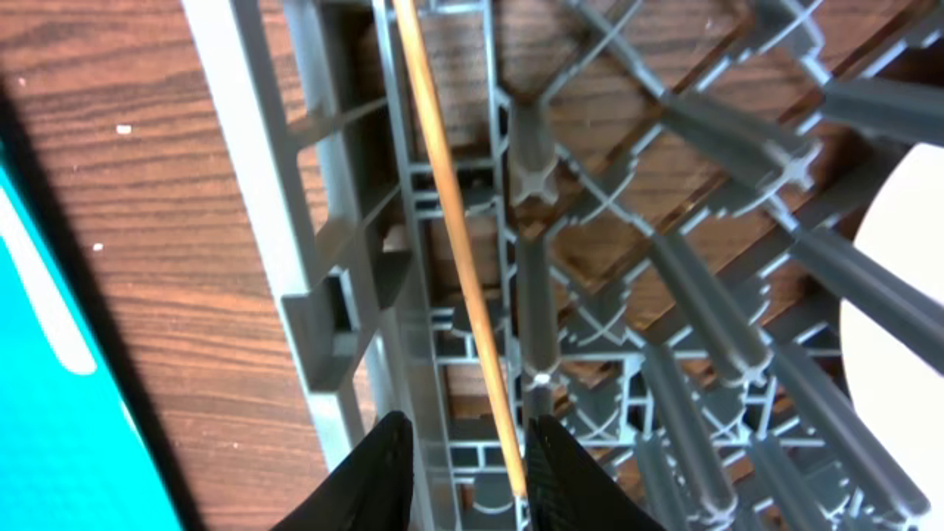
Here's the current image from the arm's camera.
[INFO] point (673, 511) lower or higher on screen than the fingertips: lower
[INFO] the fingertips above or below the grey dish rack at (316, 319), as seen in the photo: below
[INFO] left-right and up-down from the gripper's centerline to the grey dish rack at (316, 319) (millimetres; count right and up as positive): -40, 5
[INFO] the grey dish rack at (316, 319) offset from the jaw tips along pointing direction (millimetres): 38
